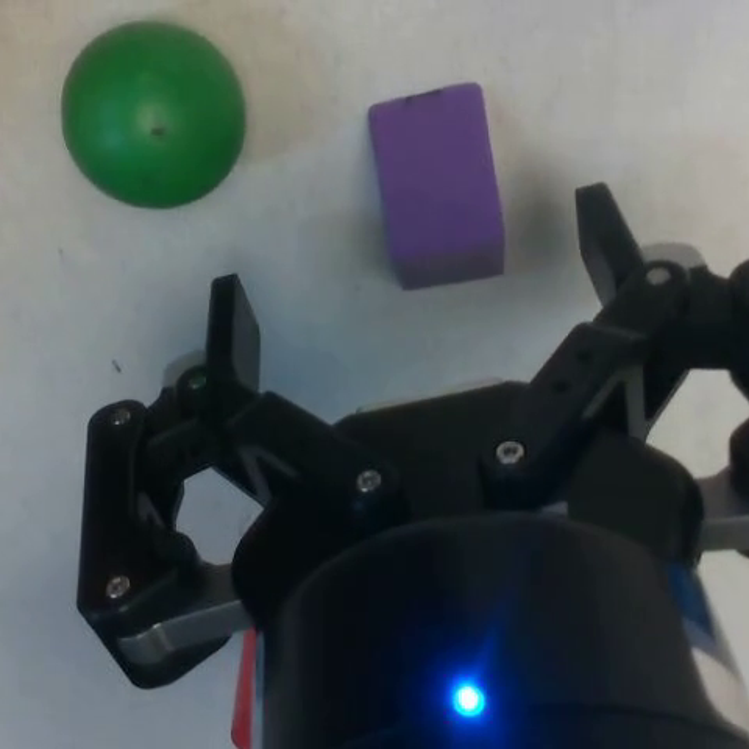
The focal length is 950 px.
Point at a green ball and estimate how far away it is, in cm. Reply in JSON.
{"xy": [155, 114], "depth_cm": 21.5}
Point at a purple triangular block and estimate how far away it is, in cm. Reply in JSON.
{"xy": [439, 186], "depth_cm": 23.7}
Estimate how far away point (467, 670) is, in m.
0.103
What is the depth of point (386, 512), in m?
0.133
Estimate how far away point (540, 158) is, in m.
0.252
